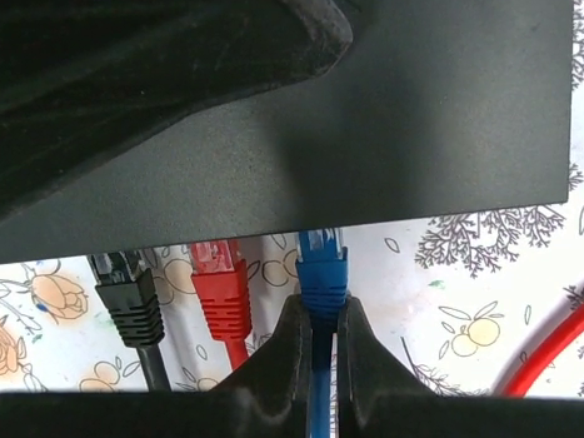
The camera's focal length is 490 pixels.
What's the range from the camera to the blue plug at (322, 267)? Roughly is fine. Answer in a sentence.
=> Measured from the camera, the blue plug at (322, 267) is 13 centimeters away.
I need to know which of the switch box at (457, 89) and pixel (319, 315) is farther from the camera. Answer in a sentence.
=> Comparing the switch box at (457, 89) with pixel (319, 315), the object at greater depth is pixel (319, 315).
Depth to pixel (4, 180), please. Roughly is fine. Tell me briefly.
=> Pixel (4, 180) has a depth from the camera of 7 centimeters.
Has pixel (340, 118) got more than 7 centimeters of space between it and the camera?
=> Yes
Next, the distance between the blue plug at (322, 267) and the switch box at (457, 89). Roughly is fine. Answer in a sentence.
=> As the crow flies, the blue plug at (322, 267) to the switch box at (457, 89) is 5 centimeters.
